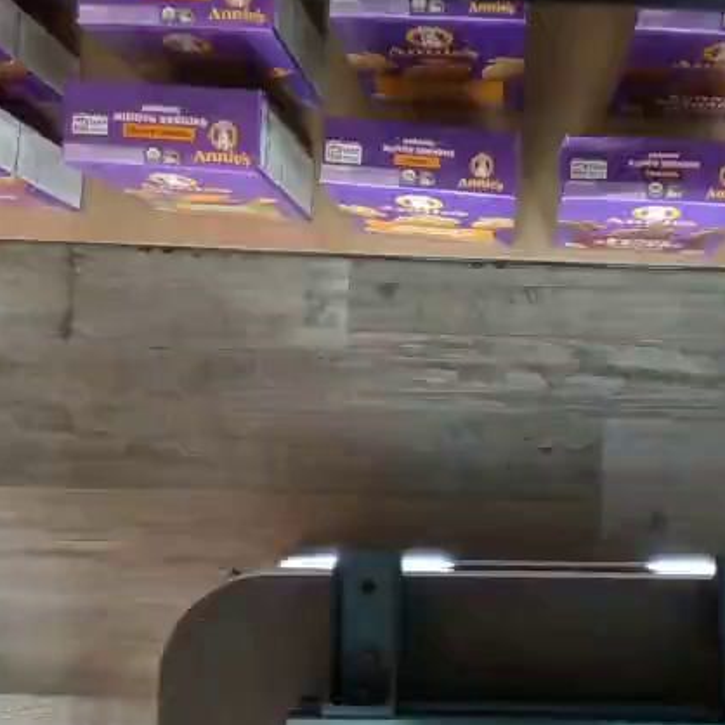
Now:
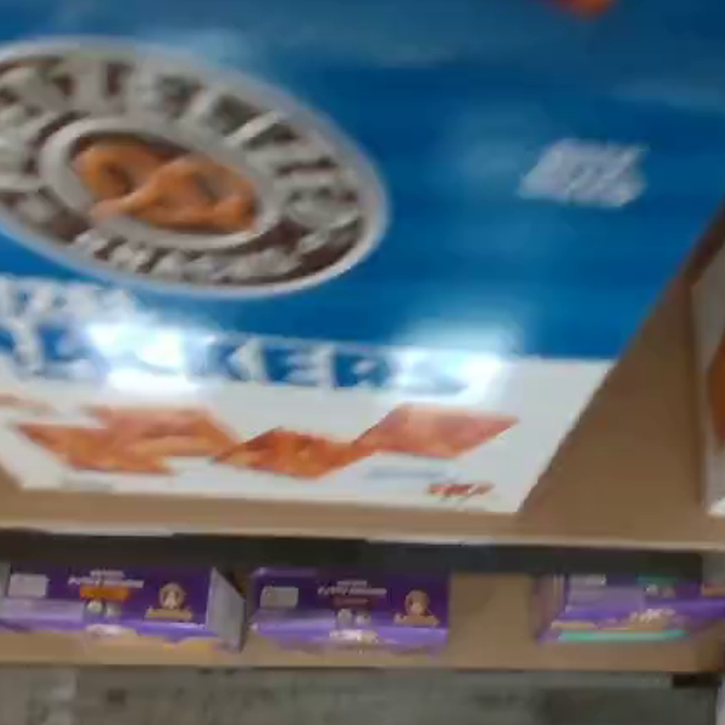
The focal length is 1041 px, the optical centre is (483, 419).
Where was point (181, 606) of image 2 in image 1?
[491, 176]
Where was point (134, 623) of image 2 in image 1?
[446, 194]
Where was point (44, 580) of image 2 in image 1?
[358, 147]
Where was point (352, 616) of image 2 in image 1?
[664, 190]
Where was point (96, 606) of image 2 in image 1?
[410, 174]
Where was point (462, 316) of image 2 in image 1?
out of view
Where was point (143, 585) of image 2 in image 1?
[453, 155]
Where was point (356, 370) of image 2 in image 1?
out of view
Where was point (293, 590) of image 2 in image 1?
[602, 162]
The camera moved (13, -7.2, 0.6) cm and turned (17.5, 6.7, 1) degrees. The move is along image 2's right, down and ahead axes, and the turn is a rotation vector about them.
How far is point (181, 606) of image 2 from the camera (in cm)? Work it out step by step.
In image 1: (491, 176)
Lens distortion: small
Corrected for the turn = (491, 176) rotated by (-17.5, -6.7, -1) degrees = (368, 499)
Shift in x = 368 - 181 = 187 px
Pixels from centre = 368 - 483 = -115 px
Depth = (focal length * move right - pixels from centre * move ahead) / shift = (1041 * 13 - (-115) * 0.6) / 187 = (13533 - (-69)) / 187 = 13602 / 187 = 72.7 cm
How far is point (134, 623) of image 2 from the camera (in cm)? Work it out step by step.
In image 1: (446, 194)
Lens distortion: small
Corrected for the turn = (446, 194) rotated by (-17.5, -6.7, -1) degrees = (323, 517)
Shift in x = 323 - 134 = 189 px
Pixels from centre = 323 - 483 = -160 px
Depth = (focal length * move right - pixels from centre * move ahead) / shift = (1041 * 13 - (-160) * 0.6) / 189 = (13533 - (-96)) / 189 = 13629 / 189 = 72.1 cm
